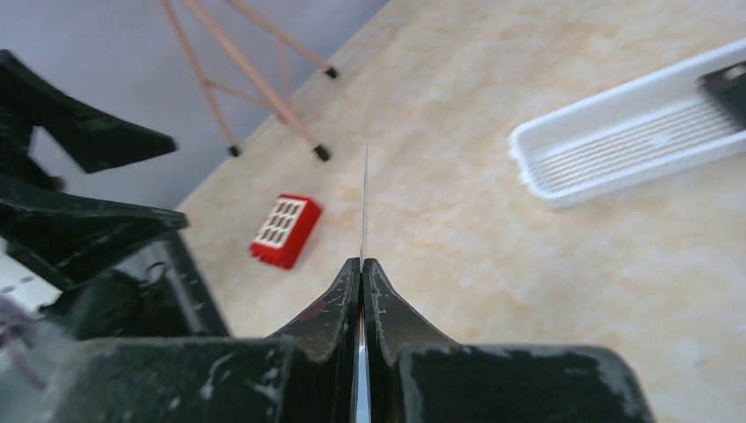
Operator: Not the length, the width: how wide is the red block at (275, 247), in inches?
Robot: 2.5 inches
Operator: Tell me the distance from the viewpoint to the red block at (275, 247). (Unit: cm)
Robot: 50.0 centimeters
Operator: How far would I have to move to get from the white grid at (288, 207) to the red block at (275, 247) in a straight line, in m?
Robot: 0.061 meters
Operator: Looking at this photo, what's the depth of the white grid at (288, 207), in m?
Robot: 0.529 meters
